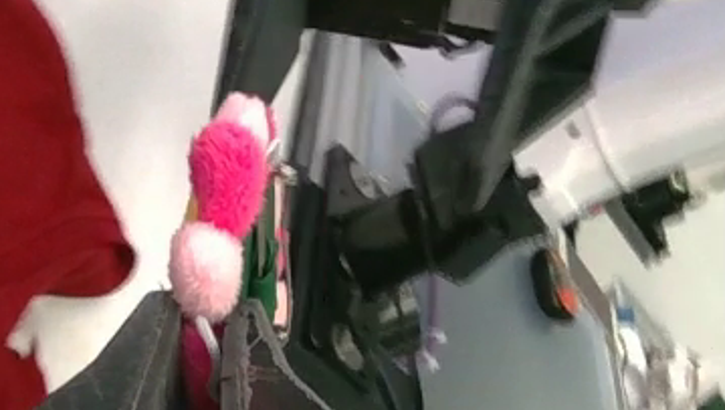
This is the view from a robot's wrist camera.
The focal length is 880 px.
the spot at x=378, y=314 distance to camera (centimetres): 63.0
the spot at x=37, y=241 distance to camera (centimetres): 37.9
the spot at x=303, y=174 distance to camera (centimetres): 62.7
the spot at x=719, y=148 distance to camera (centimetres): 51.9
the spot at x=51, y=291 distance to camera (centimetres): 37.9
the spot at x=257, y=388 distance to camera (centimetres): 9.9
